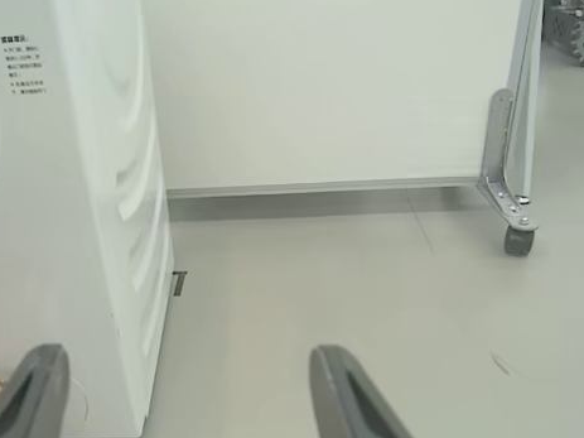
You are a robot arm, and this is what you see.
> Can you tell how far point (225, 261) is from the camera (centimetres)? Round it. Digits only.
121
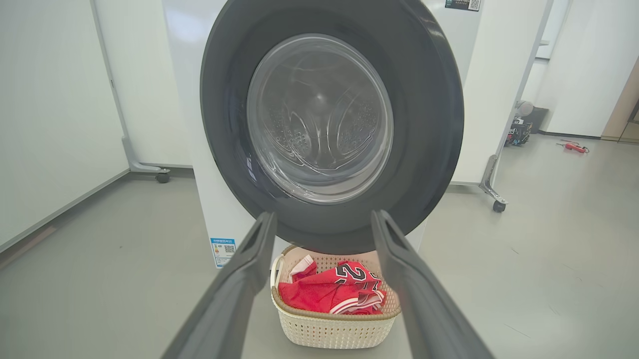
> Can you tell how far the cream basket near (329, 331) is from the camera (centimetres)? Round it. Digits only.
52
